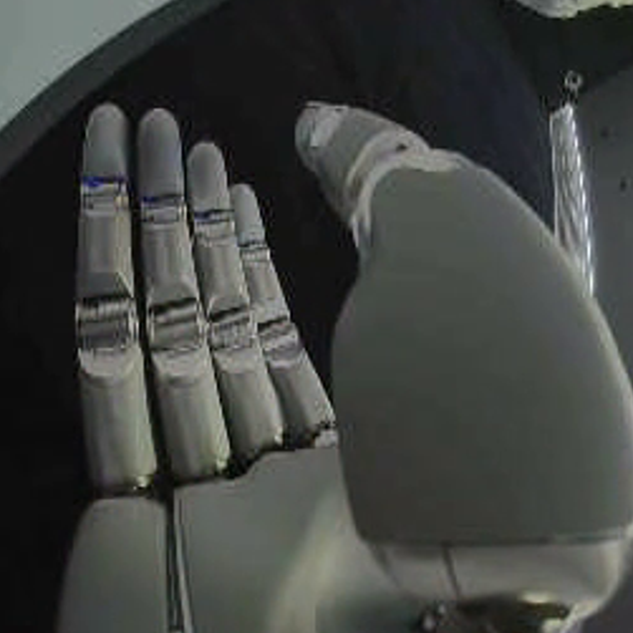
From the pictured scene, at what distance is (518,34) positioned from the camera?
5.841 ft

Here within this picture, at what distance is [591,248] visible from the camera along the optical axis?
1.415 meters

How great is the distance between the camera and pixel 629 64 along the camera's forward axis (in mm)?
1386

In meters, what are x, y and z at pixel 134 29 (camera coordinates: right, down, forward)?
(-0.157, -0.183, 0.218)

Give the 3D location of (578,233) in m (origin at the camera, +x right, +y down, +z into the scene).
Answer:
(1.451, -0.322, 1.506)

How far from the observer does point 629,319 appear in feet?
3.743

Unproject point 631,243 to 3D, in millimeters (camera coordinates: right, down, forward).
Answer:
(1561, -227, 1216)

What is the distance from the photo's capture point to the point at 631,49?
1.329 meters

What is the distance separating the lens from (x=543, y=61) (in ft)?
5.793

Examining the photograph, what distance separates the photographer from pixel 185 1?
24.9 centimetres

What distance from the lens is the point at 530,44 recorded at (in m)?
1.761

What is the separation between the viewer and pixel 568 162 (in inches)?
66.80
